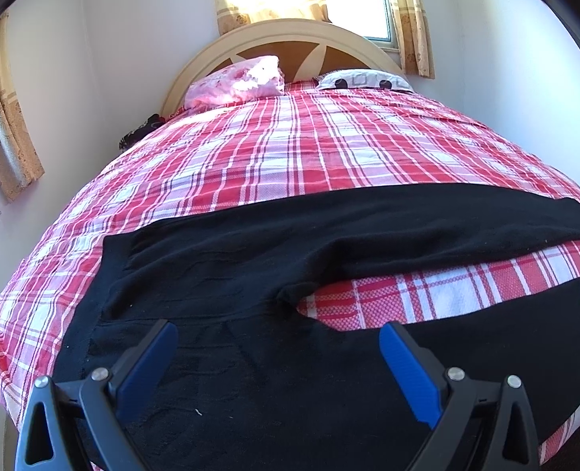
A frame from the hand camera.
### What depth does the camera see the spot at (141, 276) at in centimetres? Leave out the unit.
21.5

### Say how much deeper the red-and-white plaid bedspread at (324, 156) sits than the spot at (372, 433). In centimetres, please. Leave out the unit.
31.7

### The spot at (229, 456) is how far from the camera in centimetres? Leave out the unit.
9.6

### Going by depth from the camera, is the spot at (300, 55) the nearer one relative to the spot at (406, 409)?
no

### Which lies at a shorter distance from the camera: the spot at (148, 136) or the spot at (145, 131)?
spot at (148, 136)

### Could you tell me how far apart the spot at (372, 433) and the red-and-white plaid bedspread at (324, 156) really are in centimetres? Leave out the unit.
40.5

